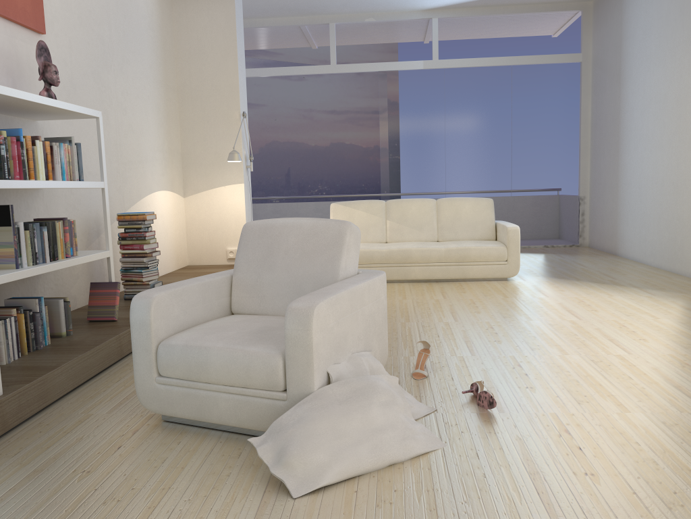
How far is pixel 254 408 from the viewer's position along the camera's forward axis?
2412 mm

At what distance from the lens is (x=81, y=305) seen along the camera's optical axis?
4.56 metres

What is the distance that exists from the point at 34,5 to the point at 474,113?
650 cm

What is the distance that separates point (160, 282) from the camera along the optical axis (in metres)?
4.92

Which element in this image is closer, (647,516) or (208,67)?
(647,516)

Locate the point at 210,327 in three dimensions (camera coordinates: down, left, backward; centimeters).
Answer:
(31, 62, -274)

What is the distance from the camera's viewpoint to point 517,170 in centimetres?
911

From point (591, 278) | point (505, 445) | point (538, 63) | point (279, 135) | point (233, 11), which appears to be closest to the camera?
point (505, 445)

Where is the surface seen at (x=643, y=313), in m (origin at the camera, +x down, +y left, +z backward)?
(0.40, -2.24, -4.50)

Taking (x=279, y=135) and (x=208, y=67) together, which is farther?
(x=279, y=135)

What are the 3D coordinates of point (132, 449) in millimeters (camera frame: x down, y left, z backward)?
(753, 846, -2379)

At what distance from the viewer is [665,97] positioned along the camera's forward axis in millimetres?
6489

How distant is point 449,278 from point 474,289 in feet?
1.66

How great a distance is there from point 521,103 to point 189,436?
7.91 m

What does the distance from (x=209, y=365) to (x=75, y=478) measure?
621mm

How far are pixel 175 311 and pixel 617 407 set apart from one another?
6.65ft

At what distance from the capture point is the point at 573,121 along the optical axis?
8961 millimetres

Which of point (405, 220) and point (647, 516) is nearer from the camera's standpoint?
point (647, 516)

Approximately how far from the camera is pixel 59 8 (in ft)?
14.2

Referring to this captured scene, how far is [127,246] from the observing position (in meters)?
4.78

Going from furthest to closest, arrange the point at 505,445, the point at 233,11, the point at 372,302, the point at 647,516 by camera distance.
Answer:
the point at 233,11 > the point at 372,302 > the point at 505,445 > the point at 647,516

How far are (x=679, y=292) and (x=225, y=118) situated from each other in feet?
16.1

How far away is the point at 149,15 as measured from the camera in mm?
5998
